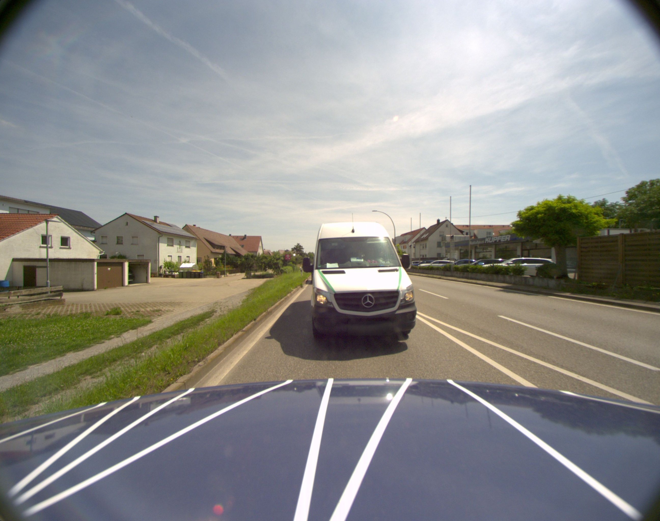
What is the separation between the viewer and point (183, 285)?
2347 cm

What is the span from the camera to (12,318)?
917 cm

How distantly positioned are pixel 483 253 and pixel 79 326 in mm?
46172

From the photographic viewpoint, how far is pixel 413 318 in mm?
3949

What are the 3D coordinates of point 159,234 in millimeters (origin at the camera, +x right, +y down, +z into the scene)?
(-25293, -4178, 34116)

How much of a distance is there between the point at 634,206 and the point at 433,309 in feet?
167

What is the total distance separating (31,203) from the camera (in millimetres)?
31958

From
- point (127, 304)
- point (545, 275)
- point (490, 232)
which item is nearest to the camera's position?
point (545, 275)

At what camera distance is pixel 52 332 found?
6.78m

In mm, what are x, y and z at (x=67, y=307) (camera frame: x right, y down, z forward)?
(-13056, 2202, 11487)

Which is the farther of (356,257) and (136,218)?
(136,218)

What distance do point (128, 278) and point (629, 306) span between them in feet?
103

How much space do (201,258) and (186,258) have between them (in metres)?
9.53

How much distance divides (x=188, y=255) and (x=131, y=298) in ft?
98.2

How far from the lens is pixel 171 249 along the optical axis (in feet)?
121

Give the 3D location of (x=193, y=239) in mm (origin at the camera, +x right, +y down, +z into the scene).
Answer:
(-25566, -4432, 43118)

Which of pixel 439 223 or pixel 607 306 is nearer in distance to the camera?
pixel 607 306

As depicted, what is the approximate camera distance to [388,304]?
3855mm

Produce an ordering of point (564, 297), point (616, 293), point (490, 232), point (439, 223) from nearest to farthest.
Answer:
point (616, 293) → point (564, 297) → point (439, 223) → point (490, 232)

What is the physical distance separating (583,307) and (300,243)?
73396 millimetres

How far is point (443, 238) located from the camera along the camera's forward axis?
188ft

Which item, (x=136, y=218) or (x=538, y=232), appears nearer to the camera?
(x=538, y=232)

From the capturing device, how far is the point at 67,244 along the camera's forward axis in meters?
23.8
